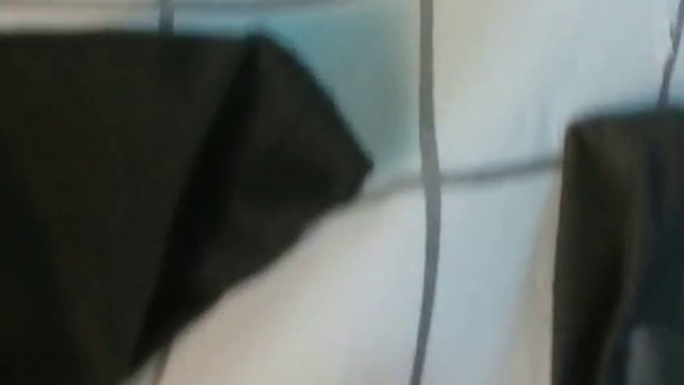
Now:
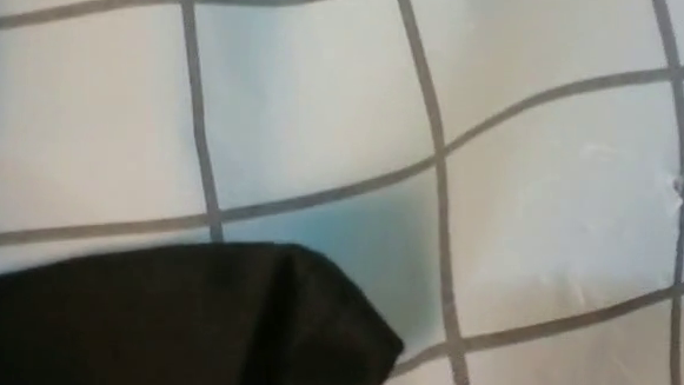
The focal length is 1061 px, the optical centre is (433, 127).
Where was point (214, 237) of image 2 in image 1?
[164, 26]
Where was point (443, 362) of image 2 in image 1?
[416, 194]
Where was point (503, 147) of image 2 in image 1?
out of view
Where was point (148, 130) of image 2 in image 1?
out of view
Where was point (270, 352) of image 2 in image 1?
[221, 157]
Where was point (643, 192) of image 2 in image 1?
[649, 29]
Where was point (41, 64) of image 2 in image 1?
out of view
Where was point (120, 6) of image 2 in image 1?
out of view
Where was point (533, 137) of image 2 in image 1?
out of view
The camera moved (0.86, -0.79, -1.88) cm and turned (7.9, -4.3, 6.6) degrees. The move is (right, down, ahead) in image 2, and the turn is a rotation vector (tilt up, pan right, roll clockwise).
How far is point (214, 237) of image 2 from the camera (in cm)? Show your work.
In image 1: (164, 26)
Lens distortion: small
With the camera's turn undone = (164, 26) rotated by (-7.9, 4.3, -6.6) degrees = (246, 199)
Parallax in y = 199 - 237 = -38 px
Pixels from centre = 199 - 127 = 72 px
Depth = (focal length * move down - pixels from centre * move ahead) / parallax = (1061 * (-0.79) - 72 * (-1.88)) / (-38) = (-838.19 - (-135.36)) / (-38) = -702.83 / (-38) = 18.5 cm
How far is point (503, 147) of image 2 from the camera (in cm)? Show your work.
In image 1: out of view, so can't triangulate
Depth by eye ≈ 17.6 cm
